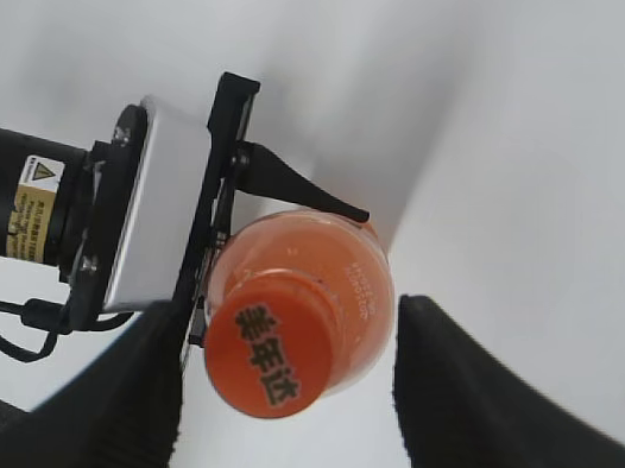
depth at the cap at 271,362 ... 12.5 centimeters
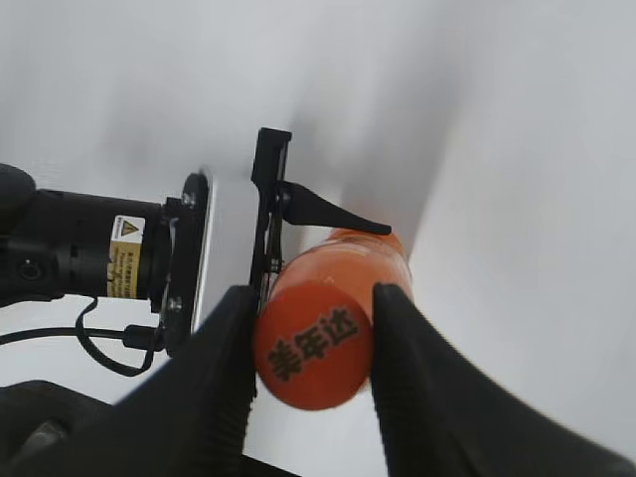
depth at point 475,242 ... 35.8 centimeters
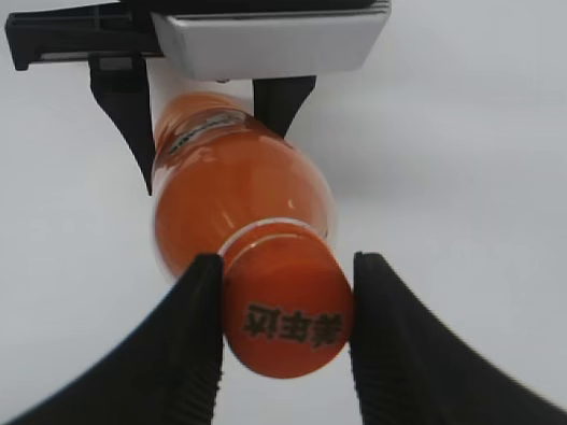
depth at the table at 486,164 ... 37.5 centimeters
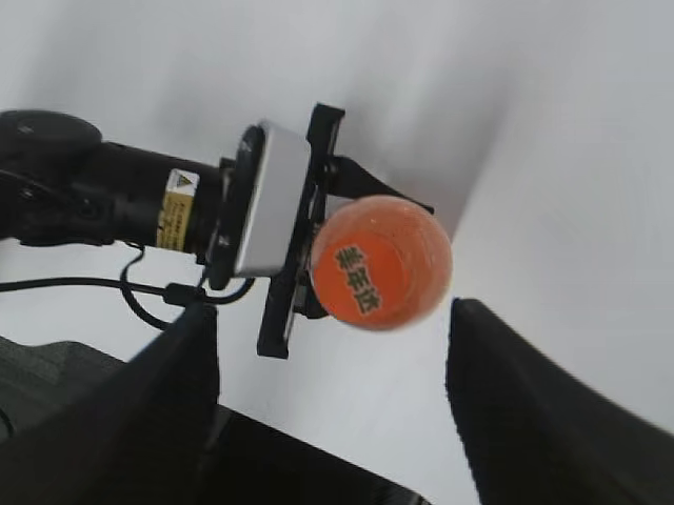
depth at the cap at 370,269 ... 15.9 centimeters
